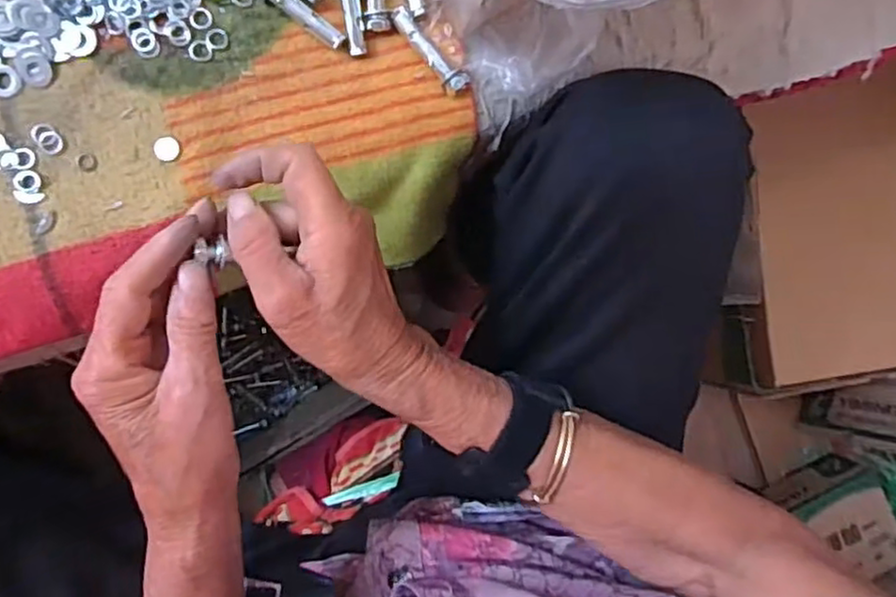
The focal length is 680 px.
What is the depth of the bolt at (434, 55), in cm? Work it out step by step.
Endpoints: (396, 7), (463, 90)
Actual size ≈ 6.0 cm
Size in pixels = √((463 − 396)² + (90 − 7)²) = 107 px
Distance from the camera = focal length × actual size / size in pixels = 680 × 6.0 / 107 = 38.1 cm
